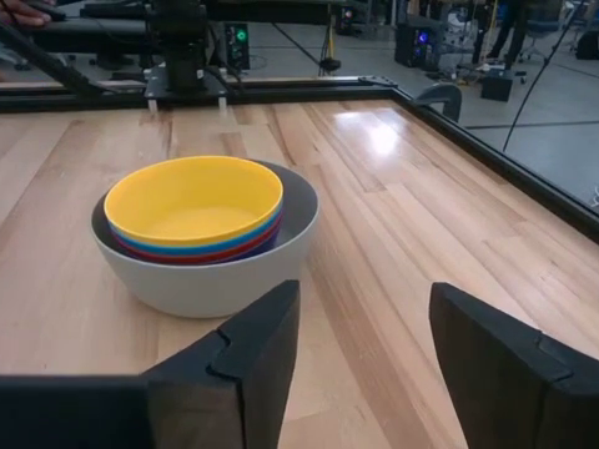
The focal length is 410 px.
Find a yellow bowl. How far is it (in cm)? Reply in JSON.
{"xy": [192, 201], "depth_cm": 31.9}
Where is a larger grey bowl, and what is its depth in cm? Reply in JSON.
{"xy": [190, 291], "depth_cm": 24.3}
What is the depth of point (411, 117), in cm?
68.5
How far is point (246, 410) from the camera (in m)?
0.062
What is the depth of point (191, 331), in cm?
26.9
